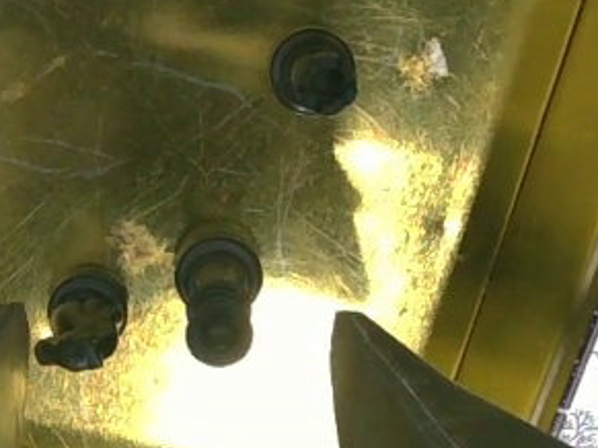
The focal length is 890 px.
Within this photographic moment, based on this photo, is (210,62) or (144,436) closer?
(210,62)

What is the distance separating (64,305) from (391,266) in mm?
72

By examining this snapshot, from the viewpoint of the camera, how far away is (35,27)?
0.579ft

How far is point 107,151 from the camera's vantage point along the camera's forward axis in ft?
0.607

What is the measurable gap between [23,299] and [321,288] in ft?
0.218

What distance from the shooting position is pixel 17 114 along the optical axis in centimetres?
18.1

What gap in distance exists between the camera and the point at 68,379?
0.649ft

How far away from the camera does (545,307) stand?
0.555 ft

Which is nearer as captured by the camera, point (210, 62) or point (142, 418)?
point (210, 62)

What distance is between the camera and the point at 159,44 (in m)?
0.180

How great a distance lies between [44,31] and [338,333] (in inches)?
3.48

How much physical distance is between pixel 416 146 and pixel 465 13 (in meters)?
0.029

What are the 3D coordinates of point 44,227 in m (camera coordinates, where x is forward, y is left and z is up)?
(0.188, 0.056, -0.001)

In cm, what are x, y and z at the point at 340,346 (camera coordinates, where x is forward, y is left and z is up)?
(14.0, -0.6, -1.9)

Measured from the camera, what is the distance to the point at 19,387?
0.134 m

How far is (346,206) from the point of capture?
19.4cm

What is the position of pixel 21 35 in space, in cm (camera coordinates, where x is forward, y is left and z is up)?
(17.7, 5.8, 3.9)

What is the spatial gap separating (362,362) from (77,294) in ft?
0.278

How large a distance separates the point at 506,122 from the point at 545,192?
19 mm

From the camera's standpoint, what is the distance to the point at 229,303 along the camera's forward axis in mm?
164
